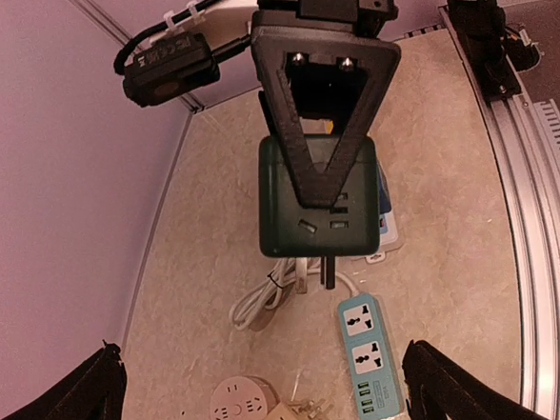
Operator: Looking at the image, how far left or right of the fingertips is the cube at pixel column 319, row 239?
Robot: Relative to the jaws, the side-to-side position of the cube at pixel column 319, row 239 is 0.026 m to the right.
Operator: Determine the vertical component, in the gripper camera image, of the cube at pixel column 319, row 239's offset from the gripper's pointing line.
Robot: Seen from the wrist camera, the cube at pixel column 319, row 239 sits off the gripper axis vertically, at 0.009 m up.
Operator: Forward gap along the approach axis between gripper tips and the cube at pixel column 319, row 239?
Robot: The forward offset of the cube at pixel column 319, row 239 from the gripper's fingertips along the tool axis is 0.059 m.
